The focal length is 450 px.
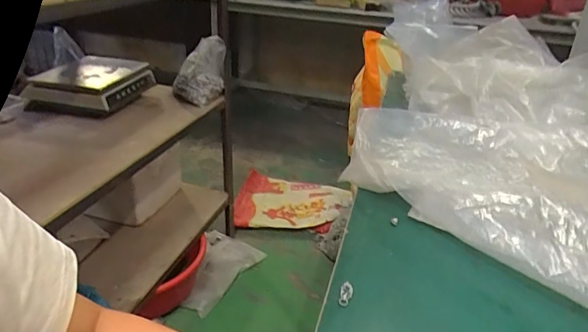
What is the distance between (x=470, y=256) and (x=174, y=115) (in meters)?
1.016

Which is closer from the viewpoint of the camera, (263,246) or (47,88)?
(47,88)

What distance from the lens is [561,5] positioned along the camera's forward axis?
2026mm

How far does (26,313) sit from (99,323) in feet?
0.328

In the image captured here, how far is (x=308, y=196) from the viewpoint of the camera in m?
1.986

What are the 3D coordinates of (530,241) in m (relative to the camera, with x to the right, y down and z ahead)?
(0.296, 0.094, 0.558)

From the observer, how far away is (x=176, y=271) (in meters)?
1.428

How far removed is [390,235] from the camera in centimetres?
61.3

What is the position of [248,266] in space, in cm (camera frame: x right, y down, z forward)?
(-16.7, 37.0, 163.5)

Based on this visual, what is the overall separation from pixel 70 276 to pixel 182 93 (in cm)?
118.9

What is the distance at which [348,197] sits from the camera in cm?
187.4

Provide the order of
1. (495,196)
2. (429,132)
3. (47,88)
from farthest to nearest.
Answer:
(47,88) → (429,132) → (495,196)

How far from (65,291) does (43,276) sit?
0.027 m

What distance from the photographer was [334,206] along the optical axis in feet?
6.058

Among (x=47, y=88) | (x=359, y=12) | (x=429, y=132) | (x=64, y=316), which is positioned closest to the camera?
(x=64, y=316)

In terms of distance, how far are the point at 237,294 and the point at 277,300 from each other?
0.443 ft

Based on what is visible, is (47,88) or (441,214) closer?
(441,214)

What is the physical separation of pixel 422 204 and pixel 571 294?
0.674 feet

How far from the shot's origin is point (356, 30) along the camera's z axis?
8.170 feet

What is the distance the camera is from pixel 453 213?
598mm

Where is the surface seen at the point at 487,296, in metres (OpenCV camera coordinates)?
(0.225, 0.152, 0.518)

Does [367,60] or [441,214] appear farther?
[367,60]

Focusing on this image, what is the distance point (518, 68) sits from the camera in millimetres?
847
